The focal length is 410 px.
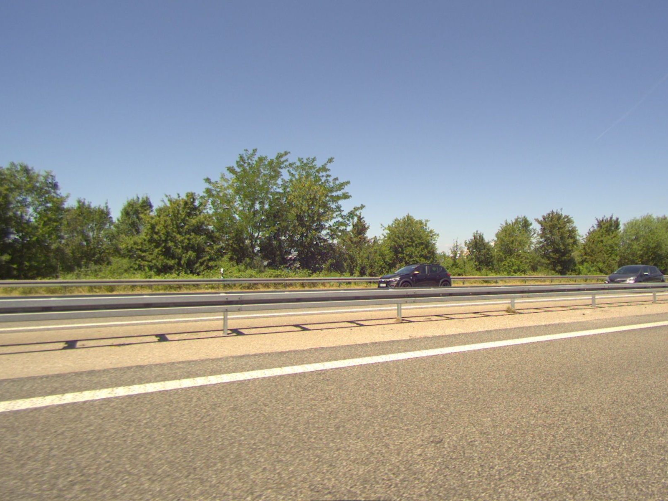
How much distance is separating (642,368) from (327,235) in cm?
2952

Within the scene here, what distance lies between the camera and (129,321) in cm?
902

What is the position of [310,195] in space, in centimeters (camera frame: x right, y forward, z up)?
(-177, 3194, 409)

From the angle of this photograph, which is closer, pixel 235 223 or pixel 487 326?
pixel 487 326

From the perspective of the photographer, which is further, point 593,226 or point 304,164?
point 593,226

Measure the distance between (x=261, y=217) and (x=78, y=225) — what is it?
39.1ft

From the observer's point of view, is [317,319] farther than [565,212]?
No

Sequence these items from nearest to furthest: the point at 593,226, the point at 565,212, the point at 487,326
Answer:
the point at 487,326
the point at 565,212
the point at 593,226

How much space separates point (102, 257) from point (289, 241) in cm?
1277

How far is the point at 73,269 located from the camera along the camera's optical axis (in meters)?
25.1

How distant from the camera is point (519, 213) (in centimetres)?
5396

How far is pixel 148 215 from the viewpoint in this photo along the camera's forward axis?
29170mm

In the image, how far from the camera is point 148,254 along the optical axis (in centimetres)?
2726

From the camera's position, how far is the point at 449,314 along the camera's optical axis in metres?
10.4

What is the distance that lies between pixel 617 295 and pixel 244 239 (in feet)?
78.5

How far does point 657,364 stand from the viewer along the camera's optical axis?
18.3 ft

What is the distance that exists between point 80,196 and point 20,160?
5.65 m

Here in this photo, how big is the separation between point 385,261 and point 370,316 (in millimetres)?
27366

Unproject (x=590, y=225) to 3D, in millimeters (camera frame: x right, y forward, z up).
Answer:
(39721, 61685, 3711)

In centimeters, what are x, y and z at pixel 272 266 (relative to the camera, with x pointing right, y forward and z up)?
(-435, 2931, -113)

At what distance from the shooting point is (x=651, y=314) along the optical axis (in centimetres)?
1051

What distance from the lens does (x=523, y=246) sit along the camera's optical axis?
48116 millimetres

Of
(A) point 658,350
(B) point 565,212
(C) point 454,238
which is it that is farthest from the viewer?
(B) point 565,212
